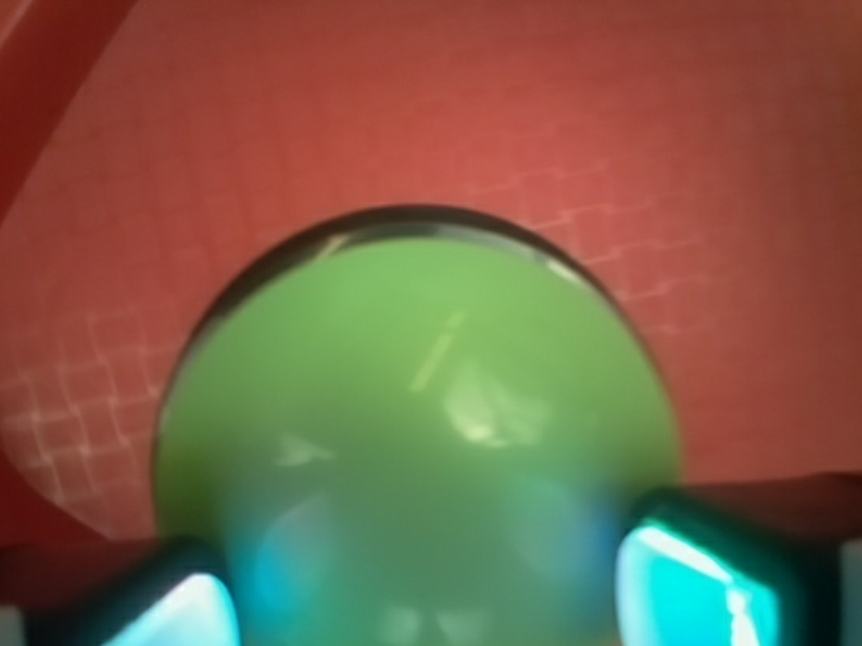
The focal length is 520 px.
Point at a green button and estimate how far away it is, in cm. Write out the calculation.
Pixel: (414, 456)
Edges: (235, 578), (643, 349)
Apparent size = √((643 - 235)² + (578 - 349)²) = 468 px
Physical size ≈ 5.9 cm
Depth = focal length · physical size / apparent size = 520 · 5.9 / 468 = 6.6 cm
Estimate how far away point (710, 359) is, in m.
0.099
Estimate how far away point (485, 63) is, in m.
0.091
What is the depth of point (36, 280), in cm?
8.9
